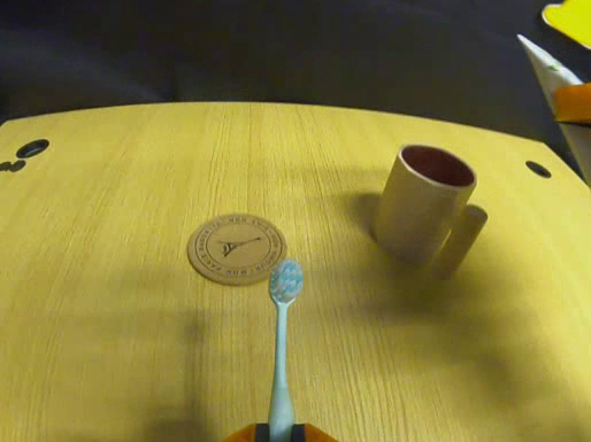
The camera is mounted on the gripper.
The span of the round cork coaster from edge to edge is 89 mm.
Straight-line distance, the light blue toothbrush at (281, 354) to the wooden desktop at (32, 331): 223 mm.
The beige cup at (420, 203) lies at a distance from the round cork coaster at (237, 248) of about 169 mm.
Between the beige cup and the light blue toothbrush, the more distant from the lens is the beige cup.
